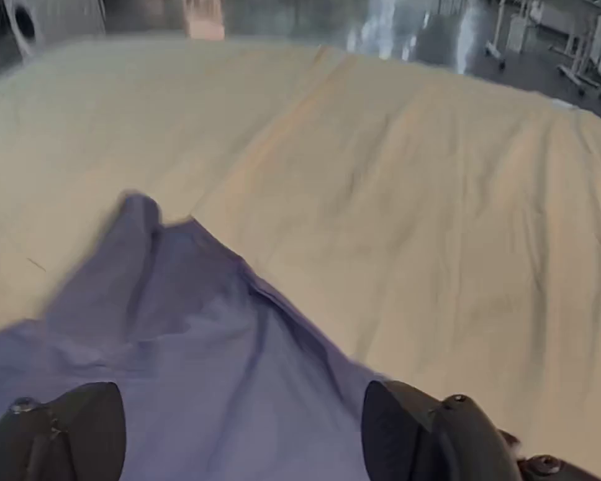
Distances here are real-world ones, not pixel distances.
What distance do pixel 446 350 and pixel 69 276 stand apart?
1.125ft

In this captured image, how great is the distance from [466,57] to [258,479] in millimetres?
2957

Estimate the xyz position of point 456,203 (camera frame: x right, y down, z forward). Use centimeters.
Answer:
(18.0, -4.1, 38.3)

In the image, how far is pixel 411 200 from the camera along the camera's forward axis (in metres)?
0.383

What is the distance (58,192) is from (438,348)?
0.458 meters

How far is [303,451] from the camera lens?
20.4 centimetres

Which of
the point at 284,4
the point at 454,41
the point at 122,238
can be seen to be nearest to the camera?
the point at 122,238

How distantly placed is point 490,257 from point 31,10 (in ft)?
9.593

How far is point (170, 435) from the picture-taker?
203mm

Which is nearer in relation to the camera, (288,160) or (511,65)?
(288,160)

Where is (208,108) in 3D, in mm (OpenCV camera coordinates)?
(-143, -212, 524)

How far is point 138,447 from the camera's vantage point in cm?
19.3

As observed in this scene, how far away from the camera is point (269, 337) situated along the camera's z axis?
0.850 ft

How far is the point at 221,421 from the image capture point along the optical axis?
0.701 ft

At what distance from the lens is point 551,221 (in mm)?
369

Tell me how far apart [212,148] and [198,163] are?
3.6cm

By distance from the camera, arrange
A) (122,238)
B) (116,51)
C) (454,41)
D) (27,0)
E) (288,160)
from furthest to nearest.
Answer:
(454,41) → (27,0) → (116,51) → (288,160) → (122,238)

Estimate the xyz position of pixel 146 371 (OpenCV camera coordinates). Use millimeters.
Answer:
(-111, 98, 231)

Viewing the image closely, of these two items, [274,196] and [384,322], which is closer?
[384,322]

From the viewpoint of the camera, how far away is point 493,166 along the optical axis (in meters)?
0.438

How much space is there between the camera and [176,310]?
0.269m

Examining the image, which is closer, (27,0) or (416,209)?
(416,209)

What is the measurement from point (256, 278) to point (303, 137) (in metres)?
0.246
